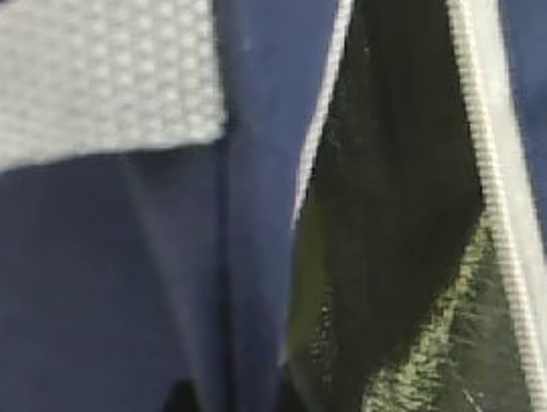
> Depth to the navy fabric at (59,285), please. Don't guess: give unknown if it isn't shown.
14.7 centimeters
